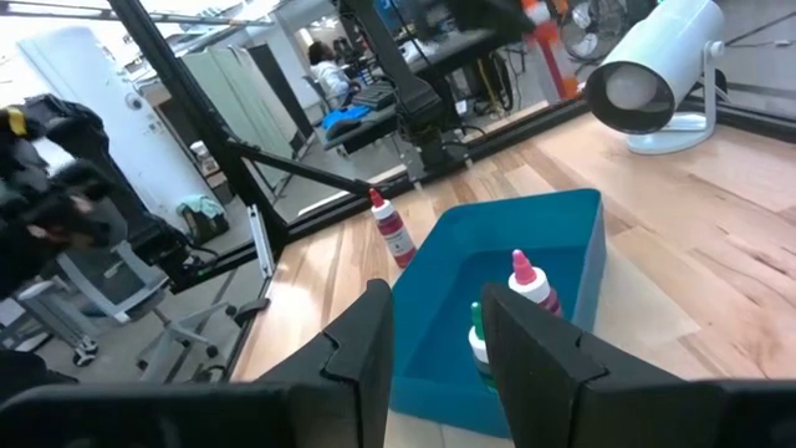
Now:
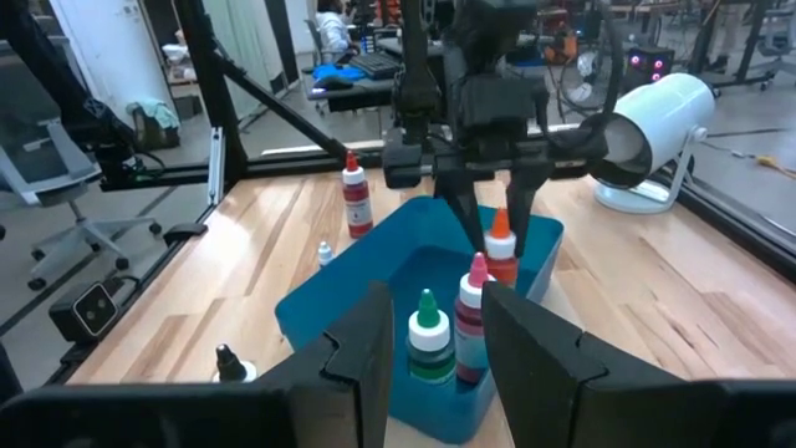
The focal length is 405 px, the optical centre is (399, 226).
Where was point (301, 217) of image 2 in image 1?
[349, 262]
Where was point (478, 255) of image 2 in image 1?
[515, 252]
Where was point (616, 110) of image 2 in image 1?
[613, 59]
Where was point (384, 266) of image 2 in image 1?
[438, 286]
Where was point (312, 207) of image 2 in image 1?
[356, 249]
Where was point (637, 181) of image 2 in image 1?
[666, 118]
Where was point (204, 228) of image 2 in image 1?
[267, 301]
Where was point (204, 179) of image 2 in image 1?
[255, 256]
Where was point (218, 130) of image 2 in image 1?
[252, 207]
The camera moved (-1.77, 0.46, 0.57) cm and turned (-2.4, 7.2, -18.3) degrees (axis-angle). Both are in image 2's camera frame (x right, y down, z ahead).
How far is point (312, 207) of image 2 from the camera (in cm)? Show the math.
In image 1: (356, 249)
Lens distortion: small
With the camera's turn undone = (356, 249) rotated by (2.4, -7.2, 18.3) degrees = (302, 209)
Parallax in x = 302 - 312 = -10 px
Pixels from centre = 302 - 399 = -97 px
Depth = (focal length × move right - pixels from centre × move ahead) / parallax = (405 × (-1.77) - (-97) × 0.57) / (-10) = (-716.85 - (-55.29)) / (-10) = -661.56 / (-10) = 66.2 cm
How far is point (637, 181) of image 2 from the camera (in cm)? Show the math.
In image 1: (666, 118)
Lens distortion: small
With the camera's turn undone = (666, 118) rotated by (2.4, -7.2, 18.3) degrees = (621, 185)
Parallax in x = 621 - 637 = -16 px
Pixels from centre = 621 - 399 = 222 px
Depth = (focal length × move right - pixels from centre × move ahead) / parallax = (405 × (-1.77) - 222 × 0.57) / (-16) = (-716.85 - 126.54) / (-16) = -843.39 / (-16) = 52.7 cm
